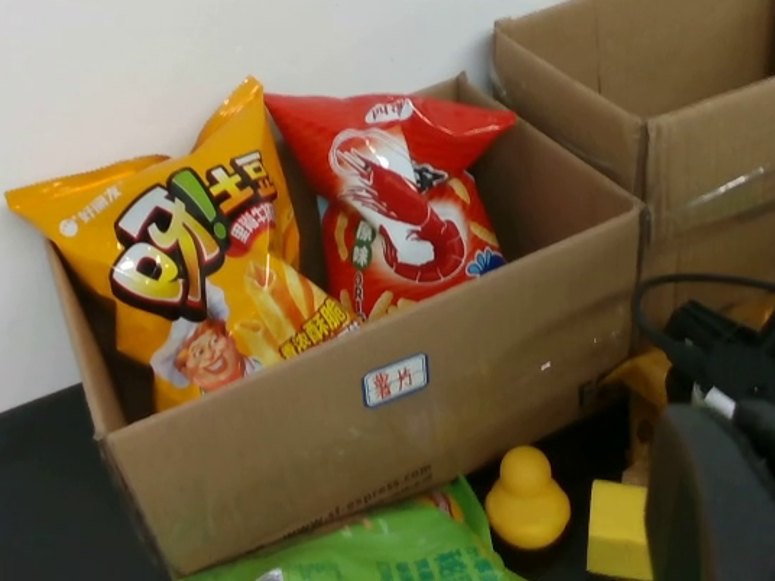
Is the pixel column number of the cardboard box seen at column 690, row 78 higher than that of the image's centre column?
Yes

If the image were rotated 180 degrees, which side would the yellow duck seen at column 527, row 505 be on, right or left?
Left

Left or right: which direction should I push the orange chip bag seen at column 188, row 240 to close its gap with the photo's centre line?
Right

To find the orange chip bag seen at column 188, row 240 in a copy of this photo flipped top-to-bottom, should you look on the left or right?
Left

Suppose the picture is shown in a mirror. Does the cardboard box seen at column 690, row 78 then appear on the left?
Yes

